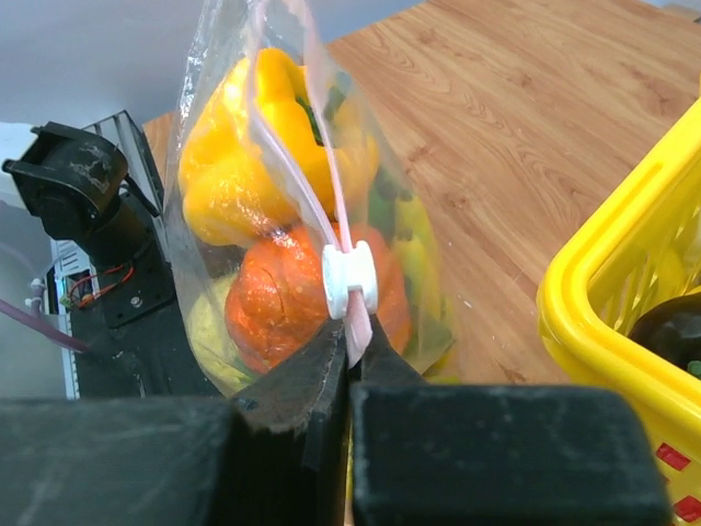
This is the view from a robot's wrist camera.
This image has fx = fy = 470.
### Give me the range from the camera to the white slider at [348, 281]. I need it in metres. Round it. Answer in JSON.
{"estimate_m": 0.12}

### Give me the range from the camera to the spot at [151, 350]. I need it in metres. Round it. Answer in JSON.
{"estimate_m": 0.45}

### Give me the range from the camera to the spot at [642, 189]. I need it in metres. Round it. Answer in JSON.
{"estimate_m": 0.14}

### Give me the range from the camera to the spot at [157, 144]. I need it in metres. Round it. Answer in JSON.
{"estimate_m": 0.67}

### Give me the range from the camera to the spot at [553, 331]. I need it in metres. Round it. Answer in JSON.
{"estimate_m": 0.13}

### Give me the range from the camera to the spot at [678, 462]. I need it in metres. Round it. Answer in JSON.
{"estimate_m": 0.15}

